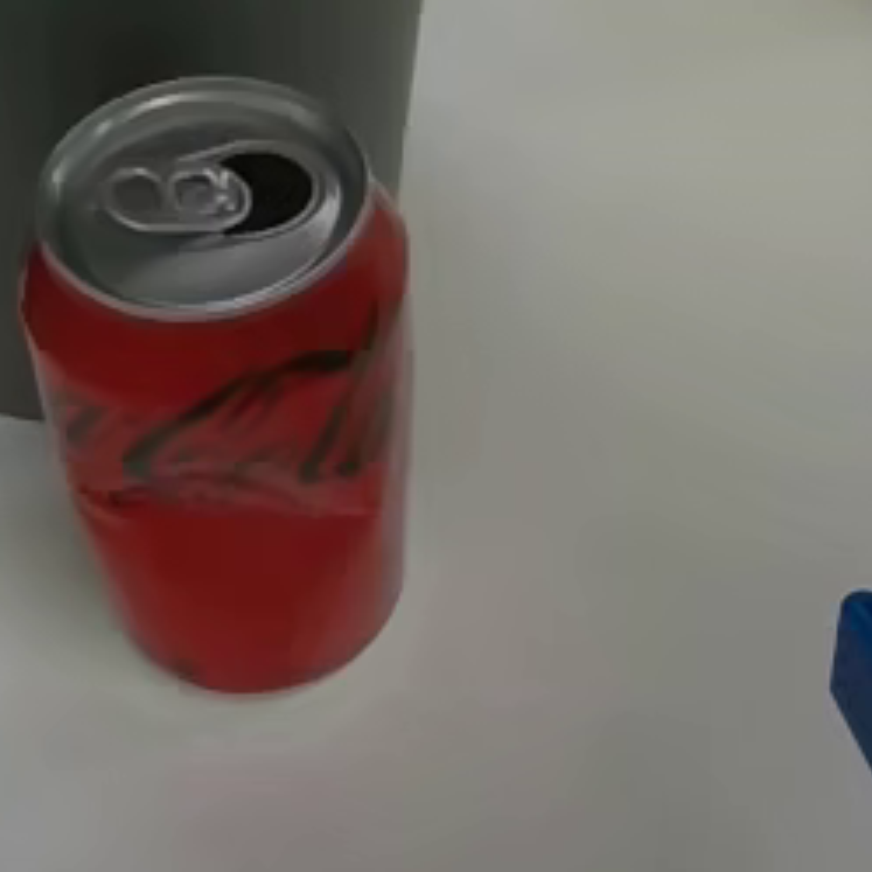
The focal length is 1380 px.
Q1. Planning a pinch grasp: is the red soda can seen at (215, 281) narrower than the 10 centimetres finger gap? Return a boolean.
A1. True

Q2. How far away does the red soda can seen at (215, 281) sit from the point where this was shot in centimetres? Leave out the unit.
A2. 20.9

